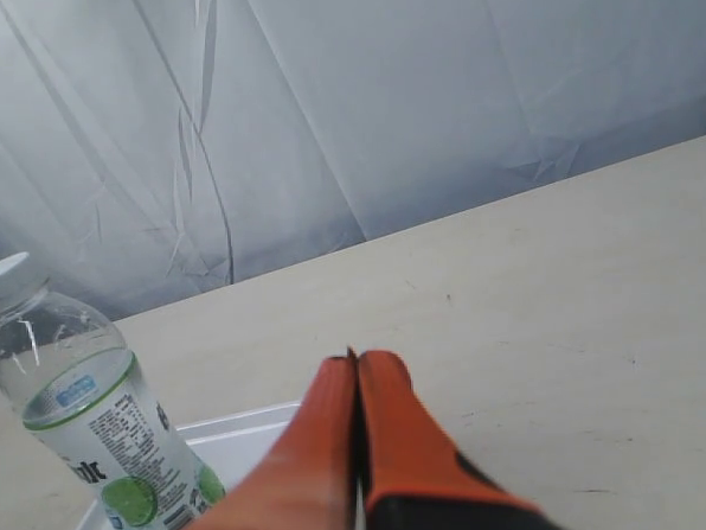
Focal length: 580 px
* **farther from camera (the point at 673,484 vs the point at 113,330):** The point at 113,330
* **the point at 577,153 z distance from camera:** 69.5 centimeters
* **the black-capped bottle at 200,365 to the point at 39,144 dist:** No black-capped bottle in view
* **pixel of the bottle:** 85,432
